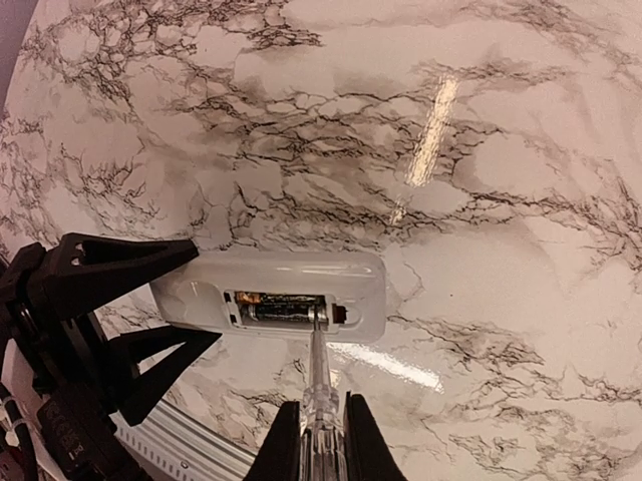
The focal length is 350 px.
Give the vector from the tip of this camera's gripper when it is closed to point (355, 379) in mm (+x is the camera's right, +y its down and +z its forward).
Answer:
(33, 65, 172)

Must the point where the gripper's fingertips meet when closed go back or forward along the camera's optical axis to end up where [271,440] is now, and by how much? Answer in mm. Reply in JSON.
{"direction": "back", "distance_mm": 25}

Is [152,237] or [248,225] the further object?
[152,237]

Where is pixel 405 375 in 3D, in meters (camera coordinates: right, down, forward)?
(0.074, 0.109, 0.254)

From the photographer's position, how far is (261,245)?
0.908 ft

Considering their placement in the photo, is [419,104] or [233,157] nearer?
[419,104]

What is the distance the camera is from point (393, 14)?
226 mm

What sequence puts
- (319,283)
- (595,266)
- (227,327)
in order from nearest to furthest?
(319,283), (227,327), (595,266)

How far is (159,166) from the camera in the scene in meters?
0.299

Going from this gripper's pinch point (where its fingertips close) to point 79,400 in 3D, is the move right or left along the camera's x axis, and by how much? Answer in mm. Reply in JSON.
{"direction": "left", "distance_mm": 86}

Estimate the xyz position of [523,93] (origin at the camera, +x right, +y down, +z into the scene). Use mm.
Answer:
(154, -106, 206)

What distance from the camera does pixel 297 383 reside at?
0.282 m

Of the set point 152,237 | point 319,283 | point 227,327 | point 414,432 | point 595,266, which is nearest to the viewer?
point 319,283

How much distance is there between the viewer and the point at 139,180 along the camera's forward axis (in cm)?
30.8

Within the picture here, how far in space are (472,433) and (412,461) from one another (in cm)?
6.1

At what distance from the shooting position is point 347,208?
0.254 metres

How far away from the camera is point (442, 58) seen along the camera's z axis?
22.0cm

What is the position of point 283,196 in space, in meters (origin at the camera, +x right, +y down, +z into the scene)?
(-0.023, -0.032, 0.267)

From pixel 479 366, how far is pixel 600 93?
23.5 cm

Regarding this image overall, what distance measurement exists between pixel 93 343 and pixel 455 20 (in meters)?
0.330

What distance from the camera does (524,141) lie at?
0.692ft

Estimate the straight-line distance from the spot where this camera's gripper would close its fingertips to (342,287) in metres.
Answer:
0.069

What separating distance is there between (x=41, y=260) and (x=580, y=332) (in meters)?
0.358

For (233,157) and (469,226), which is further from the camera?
(233,157)

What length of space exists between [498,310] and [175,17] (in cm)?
39.4

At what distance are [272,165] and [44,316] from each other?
0.640ft

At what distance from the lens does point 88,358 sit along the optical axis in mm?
142
